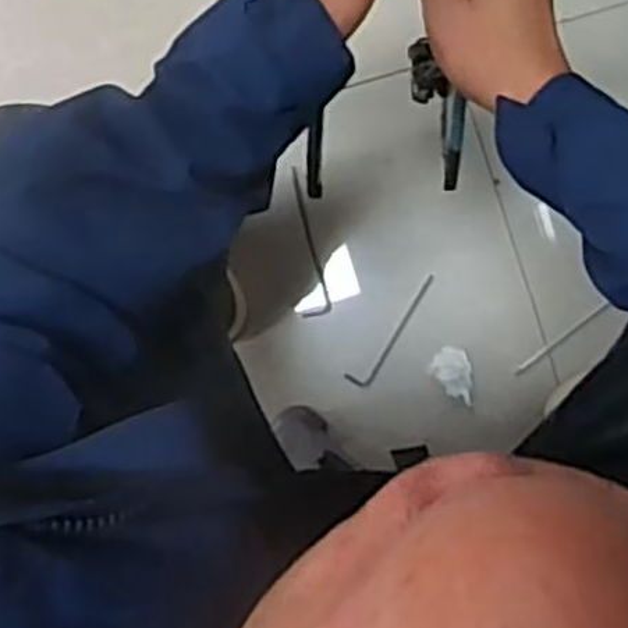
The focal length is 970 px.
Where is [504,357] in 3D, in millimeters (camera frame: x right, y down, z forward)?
(197, 44, 1011)

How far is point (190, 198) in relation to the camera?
477 millimetres

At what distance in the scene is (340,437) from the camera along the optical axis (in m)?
1.03

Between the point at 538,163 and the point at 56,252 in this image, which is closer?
the point at 56,252

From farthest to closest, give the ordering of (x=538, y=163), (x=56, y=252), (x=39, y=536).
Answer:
(x=538, y=163)
(x=56, y=252)
(x=39, y=536)

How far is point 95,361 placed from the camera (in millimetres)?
444

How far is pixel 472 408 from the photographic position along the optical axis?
1.01m

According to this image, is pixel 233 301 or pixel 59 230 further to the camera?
pixel 233 301

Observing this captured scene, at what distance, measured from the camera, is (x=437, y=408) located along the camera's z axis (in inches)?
39.97

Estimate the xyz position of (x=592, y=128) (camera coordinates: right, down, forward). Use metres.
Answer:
(0.145, -0.097, 0.502)

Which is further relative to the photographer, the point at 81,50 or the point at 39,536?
the point at 81,50

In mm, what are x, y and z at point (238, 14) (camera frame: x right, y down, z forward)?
(-39, -154, 490)

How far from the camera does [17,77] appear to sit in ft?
3.46

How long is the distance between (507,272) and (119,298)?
621 millimetres

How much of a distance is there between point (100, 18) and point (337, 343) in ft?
1.47

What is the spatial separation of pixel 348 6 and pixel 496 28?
0.09m

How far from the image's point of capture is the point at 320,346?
1.03 meters

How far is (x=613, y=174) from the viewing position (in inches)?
19.45

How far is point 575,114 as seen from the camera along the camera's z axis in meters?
0.51

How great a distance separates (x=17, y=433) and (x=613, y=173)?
31.6 cm

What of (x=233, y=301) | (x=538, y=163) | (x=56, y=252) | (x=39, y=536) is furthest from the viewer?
(x=233, y=301)

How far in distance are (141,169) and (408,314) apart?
0.58 meters

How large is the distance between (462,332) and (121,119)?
60.6 centimetres
